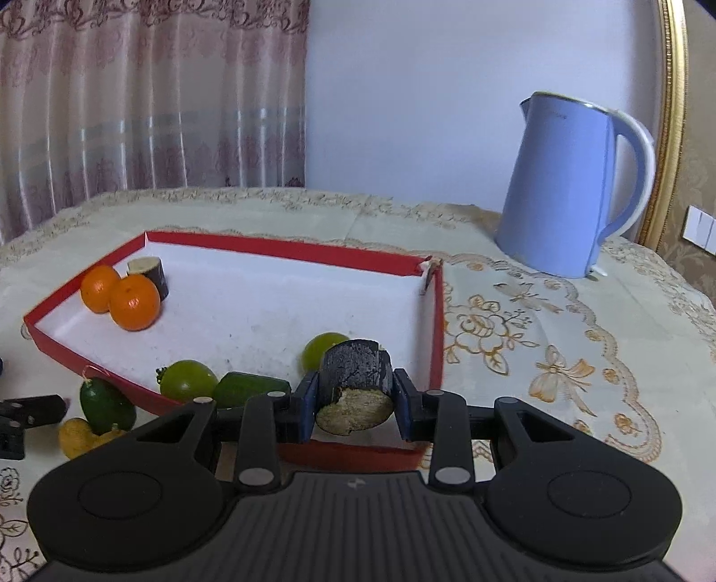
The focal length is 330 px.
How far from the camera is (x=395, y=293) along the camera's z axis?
0.295m

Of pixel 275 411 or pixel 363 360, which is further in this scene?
pixel 363 360

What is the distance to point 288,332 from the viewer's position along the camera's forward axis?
0.806ft

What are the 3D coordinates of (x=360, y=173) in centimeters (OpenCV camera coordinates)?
(1.8, -46.1, 118.5)

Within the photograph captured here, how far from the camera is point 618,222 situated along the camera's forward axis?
31.7 cm

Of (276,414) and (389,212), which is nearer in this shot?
(276,414)

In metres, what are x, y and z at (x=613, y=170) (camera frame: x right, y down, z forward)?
(0.322, -0.159, 0.303)

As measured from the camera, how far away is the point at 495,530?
1.61 inches

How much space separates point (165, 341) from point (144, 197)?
1.676ft

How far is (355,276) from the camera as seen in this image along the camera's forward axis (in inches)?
11.87

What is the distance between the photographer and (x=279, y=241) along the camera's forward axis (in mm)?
306

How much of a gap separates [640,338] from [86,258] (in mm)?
677

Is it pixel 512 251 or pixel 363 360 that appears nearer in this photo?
pixel 363 360

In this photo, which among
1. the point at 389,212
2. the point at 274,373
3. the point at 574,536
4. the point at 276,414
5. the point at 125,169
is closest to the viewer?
the point at 574,536

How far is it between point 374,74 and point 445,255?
3.067 feet

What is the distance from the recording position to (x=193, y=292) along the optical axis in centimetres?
28.1

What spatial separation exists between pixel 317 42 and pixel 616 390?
1.375 metres

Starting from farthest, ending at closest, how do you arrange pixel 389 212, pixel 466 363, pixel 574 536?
pixel 389 212
pixel 466 363
pixel 574 536

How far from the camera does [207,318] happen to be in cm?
25.3

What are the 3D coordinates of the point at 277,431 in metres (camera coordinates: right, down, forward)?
(-0.022, 0.038, 0.089)

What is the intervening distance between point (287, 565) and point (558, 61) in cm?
110.8

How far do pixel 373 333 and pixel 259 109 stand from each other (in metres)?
1.160

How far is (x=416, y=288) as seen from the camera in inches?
11.55
